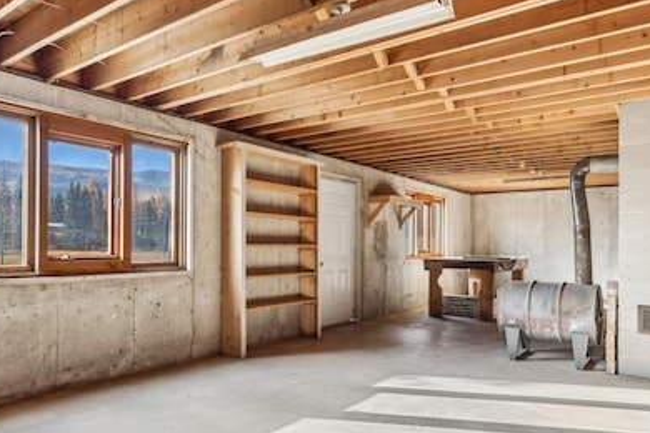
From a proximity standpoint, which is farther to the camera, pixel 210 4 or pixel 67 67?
pixel 67 67

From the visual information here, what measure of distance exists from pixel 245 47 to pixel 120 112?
1735mm

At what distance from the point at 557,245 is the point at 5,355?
968cm

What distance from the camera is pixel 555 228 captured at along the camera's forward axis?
1002 centimetres

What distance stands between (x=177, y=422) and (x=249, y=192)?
294 centimetres

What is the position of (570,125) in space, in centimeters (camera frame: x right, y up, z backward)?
(264, 96, -505)

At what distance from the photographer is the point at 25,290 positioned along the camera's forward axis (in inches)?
145

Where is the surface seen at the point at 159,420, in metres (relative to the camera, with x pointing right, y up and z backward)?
(-1.07, -1.34, -3.16)

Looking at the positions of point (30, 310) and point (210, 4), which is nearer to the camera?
point (210, 4)

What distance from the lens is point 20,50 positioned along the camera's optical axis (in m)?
3.32

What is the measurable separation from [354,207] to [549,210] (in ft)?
17.0

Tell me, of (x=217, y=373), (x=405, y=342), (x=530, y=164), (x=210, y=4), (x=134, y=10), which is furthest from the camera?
(x=530, y=164)

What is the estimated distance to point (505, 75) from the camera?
347cm

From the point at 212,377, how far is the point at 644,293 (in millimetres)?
3824

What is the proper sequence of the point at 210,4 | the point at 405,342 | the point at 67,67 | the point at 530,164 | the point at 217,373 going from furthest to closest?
the point at 530,164 → the point at 405,342 → the point at 217,373 → the point at 67,67 → the point at 210,4

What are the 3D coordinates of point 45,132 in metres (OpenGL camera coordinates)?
(-2.14, 0.64, -3.86)

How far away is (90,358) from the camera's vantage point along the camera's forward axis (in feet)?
13.3

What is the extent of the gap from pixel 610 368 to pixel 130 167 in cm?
469

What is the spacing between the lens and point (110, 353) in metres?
4.20

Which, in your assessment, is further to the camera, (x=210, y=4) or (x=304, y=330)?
(x=304, y=330)

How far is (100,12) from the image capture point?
8.91ft

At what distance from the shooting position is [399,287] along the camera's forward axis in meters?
8.37

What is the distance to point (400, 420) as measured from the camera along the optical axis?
3.09 metres
